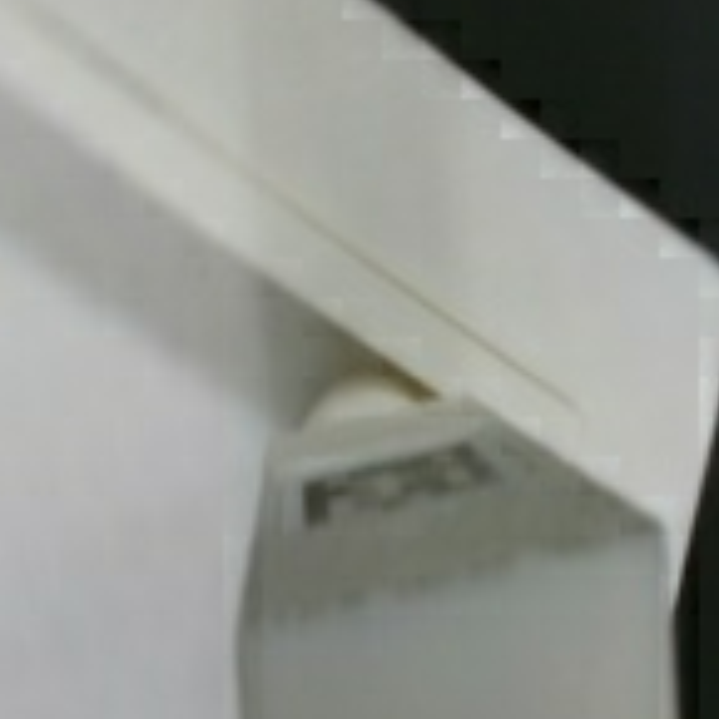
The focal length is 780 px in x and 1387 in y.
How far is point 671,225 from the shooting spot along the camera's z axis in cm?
15.0

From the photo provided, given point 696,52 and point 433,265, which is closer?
point 433,265

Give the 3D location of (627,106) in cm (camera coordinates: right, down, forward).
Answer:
(5.1, -2.7, 14.9)

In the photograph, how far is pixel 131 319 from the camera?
5.64 inches

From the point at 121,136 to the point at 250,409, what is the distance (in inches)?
1.38

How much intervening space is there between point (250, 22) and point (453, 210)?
3.4 centimetres

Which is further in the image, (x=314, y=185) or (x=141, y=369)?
(x=141, y=369)

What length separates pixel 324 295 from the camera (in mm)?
120

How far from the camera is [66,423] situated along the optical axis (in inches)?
5.65

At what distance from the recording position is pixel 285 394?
14.5 cm

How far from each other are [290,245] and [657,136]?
75 millimetres

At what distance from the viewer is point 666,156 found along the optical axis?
0.150 meters

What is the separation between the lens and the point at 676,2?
0.148m

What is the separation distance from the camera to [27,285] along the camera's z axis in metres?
0.142

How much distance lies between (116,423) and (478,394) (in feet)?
0.218

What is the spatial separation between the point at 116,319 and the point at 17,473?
0.93 inches

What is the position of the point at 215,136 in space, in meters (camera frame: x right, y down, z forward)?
(-0.021, -0.019, 0.118)

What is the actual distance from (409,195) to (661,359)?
0.043 meters

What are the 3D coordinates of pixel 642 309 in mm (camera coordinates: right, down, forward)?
(45, -4, 122)

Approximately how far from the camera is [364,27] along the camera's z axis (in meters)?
0.118

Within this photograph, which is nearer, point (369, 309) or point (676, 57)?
point (369, 309)
